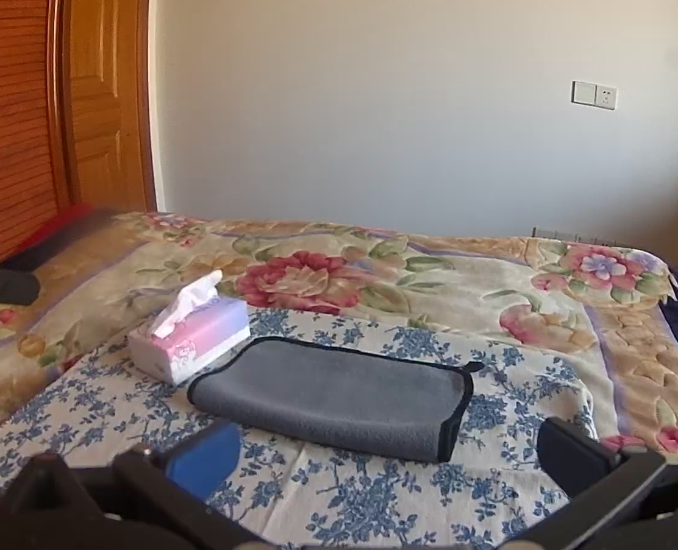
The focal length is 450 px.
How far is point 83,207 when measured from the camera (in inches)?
42.26

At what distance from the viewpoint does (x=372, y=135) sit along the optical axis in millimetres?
1715

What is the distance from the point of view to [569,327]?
0.660 m

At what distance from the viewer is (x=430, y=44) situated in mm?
1510

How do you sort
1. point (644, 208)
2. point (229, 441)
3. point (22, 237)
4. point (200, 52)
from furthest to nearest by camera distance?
point (200, 52)
point (644, 208)
point (22, 237)
point (229, 441)

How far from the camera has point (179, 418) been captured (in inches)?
18.34

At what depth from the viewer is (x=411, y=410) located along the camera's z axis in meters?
0.461

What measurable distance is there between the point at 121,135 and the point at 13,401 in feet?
5.280

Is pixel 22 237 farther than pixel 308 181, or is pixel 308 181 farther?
pixel 308 181

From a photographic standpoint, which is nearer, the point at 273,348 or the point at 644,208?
the point at 273,348

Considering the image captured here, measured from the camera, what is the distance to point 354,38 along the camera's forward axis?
5.208ft

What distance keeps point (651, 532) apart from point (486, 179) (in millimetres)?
1710

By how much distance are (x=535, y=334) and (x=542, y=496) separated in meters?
0.349

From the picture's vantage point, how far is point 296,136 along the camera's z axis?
71.44 inches

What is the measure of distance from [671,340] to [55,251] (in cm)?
126.8

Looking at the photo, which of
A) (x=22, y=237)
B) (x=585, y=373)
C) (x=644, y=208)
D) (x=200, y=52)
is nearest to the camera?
(x=585, y=373)

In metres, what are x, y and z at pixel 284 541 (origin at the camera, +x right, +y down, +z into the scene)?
(-0.049, 0.212, 0.317)

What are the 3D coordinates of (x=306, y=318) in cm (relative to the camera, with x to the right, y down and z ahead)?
(-4.9, 6.6, 68.2)

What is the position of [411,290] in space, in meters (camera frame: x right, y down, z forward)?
(0.133, 0.027, 0.822)

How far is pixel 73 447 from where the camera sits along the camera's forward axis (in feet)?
1.341

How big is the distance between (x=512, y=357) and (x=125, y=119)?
1.922m

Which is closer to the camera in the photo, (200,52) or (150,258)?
(150,258)

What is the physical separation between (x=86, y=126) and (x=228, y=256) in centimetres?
115.9
